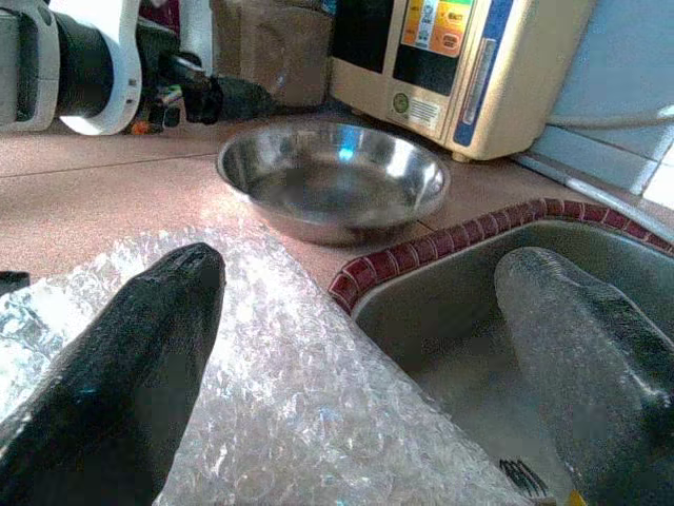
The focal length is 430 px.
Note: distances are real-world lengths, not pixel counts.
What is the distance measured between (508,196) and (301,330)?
28.6cm

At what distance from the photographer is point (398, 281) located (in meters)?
0.273

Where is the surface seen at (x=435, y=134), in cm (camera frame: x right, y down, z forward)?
(9.6, -10.9, 40.1)

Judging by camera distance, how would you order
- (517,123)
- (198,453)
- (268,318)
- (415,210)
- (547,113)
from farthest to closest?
1. (547,113)
2. (517,123)
3. (415,210)
4. (268,318)
5. (198,453)

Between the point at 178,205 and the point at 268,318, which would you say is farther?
the point at 178,205

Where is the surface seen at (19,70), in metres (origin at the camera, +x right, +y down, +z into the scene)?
(-0.146, -0.082, 0.194)

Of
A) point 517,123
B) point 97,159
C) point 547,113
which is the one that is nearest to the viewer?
point 97,159

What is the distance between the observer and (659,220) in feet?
1.175

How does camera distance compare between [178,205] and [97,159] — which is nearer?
[178,205]

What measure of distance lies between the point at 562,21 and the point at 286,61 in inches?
10.27

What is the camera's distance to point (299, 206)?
30.7 cm

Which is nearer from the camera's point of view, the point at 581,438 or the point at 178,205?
the point at 581,438

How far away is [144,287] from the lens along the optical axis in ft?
0.238

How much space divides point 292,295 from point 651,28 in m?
0.444

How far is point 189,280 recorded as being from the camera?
0.079 metres

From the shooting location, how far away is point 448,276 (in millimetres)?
312

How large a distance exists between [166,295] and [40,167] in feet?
1.014

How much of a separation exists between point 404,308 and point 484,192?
0.492 ft

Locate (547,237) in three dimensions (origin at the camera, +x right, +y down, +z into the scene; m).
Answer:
(0.194, -0.010, 0.382)

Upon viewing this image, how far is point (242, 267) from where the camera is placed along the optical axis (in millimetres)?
175

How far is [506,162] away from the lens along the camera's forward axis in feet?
1.463

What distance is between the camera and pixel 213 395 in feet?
0.431

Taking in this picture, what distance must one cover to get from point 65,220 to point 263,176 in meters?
0.137
